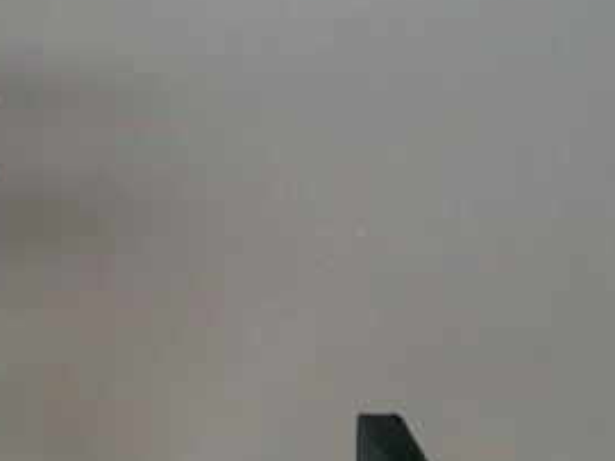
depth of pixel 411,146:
64.8 centimetres
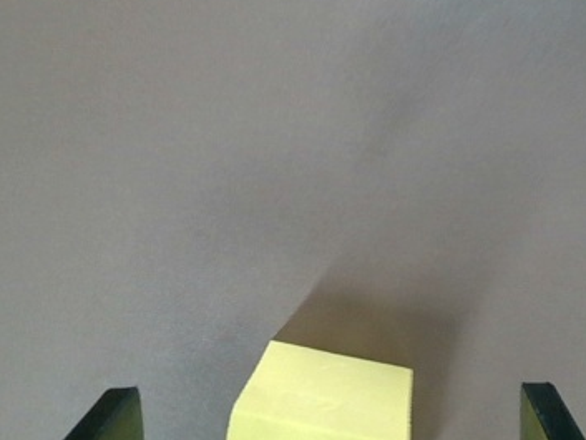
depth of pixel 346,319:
27.7 centimetres
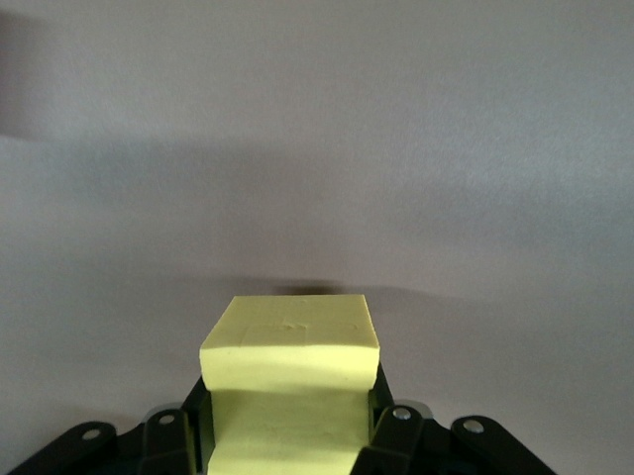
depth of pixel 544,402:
22.2 centimetres
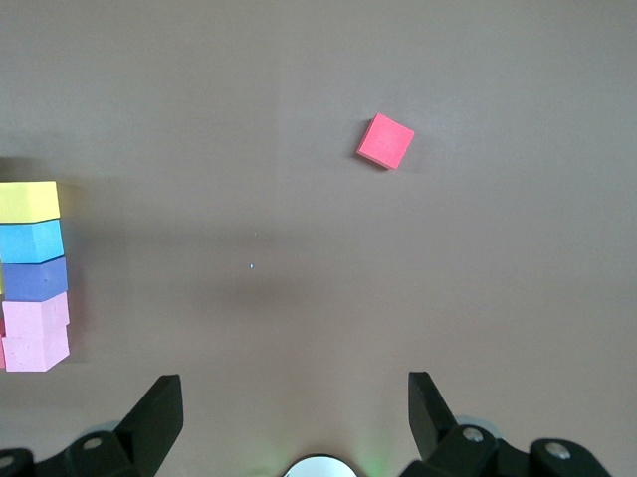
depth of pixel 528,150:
60.7 centimetres
